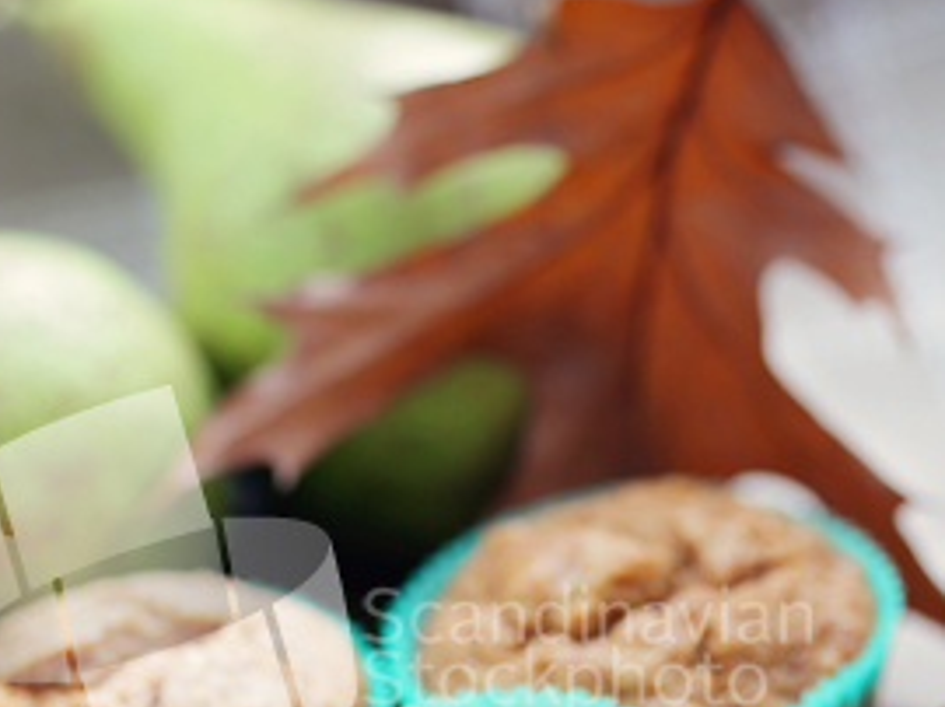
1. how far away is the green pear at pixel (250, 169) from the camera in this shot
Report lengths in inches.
16 in
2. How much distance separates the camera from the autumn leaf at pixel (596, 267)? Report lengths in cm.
38 cm
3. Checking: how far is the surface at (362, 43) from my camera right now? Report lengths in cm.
42 cm
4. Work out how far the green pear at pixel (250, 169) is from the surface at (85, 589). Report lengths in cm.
10 cm
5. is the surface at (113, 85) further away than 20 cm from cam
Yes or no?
yes
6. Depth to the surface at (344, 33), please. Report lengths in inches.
17 in
